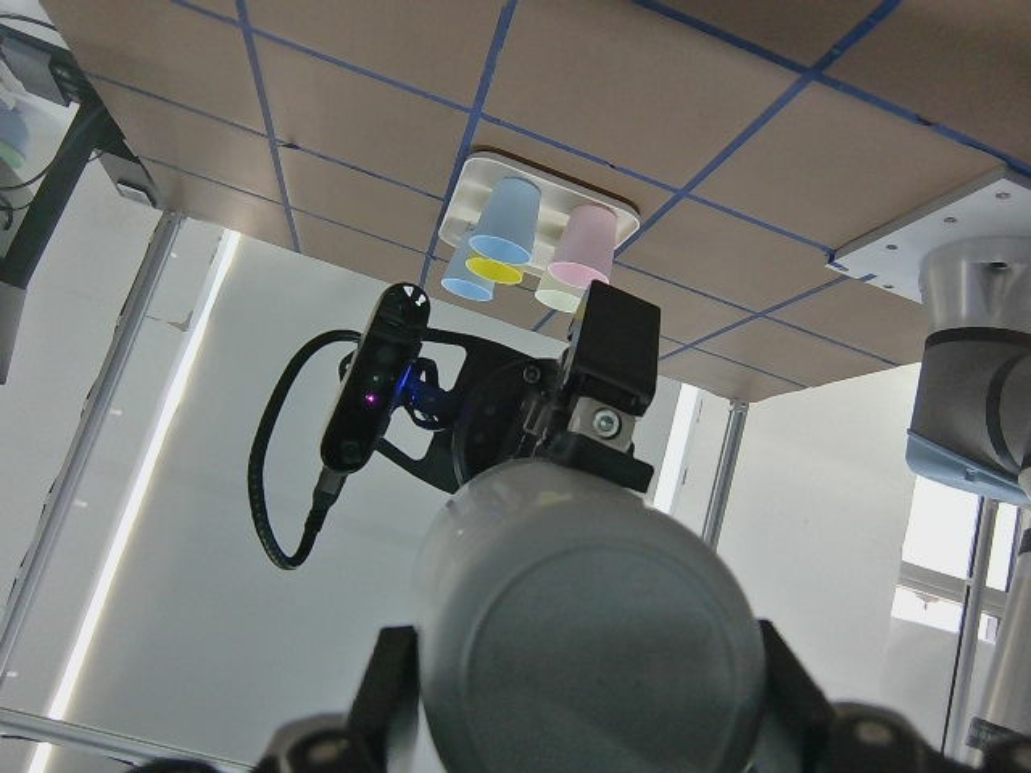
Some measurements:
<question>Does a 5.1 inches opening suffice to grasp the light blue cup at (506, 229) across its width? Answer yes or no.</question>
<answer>Yes</answer>
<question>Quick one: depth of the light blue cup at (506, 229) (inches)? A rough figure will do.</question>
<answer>Approximately 34 inches</answer>
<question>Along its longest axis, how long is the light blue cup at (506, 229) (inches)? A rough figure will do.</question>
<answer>Approximately 4 inches</answer>
